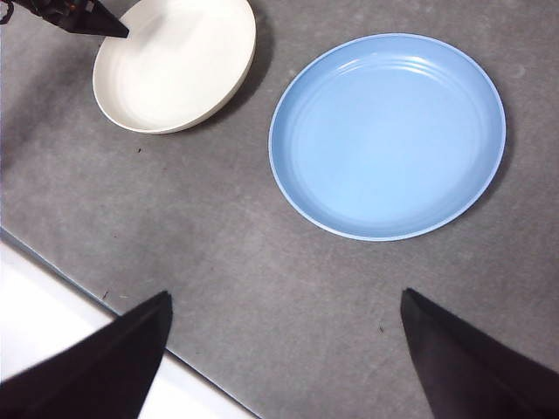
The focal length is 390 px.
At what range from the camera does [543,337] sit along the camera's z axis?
0.940 feet

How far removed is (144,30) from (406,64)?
31.6 cm

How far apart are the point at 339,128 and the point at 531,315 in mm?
221

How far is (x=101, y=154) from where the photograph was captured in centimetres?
45.3

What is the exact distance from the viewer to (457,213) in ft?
1.01

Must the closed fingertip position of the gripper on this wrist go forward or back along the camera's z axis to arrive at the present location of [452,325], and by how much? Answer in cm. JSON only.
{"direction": "back", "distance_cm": 2.7}

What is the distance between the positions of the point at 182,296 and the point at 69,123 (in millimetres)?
274

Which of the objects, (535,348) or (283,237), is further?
(283,237)

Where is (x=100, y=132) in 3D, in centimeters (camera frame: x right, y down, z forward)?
(-21.9, -9.0, 46.5)

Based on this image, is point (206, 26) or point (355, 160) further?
point (206, 26)

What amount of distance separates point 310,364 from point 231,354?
6.9cm

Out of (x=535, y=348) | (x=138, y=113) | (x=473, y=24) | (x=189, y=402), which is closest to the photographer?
(x=535, y=348)

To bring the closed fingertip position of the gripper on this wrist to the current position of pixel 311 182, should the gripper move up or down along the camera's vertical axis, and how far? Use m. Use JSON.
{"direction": "up", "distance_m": 0.054}

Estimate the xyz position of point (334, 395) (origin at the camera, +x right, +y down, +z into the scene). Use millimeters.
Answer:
(37, 147, 310)

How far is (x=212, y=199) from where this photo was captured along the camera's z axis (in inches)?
15.54

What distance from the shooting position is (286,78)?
1.373ft

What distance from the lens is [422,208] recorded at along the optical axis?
33.4 centimetres

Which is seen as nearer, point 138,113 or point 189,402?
point 189,402

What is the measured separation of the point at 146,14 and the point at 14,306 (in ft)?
1.20

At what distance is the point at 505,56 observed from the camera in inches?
14.32

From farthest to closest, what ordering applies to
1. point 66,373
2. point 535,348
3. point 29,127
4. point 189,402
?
point 29,127 > point 189,402 > point 535,348 > point 66,373

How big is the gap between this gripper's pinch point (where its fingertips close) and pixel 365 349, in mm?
218

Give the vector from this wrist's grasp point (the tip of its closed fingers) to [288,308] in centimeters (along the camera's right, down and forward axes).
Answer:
(0.1, 5.7, 21.7)

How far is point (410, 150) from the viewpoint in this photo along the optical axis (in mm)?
354

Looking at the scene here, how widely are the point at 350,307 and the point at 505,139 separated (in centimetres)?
18.3

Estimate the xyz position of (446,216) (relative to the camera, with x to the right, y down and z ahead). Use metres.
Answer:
(0.127, 0.006, 0.313)

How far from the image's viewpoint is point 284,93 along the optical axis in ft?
1.25
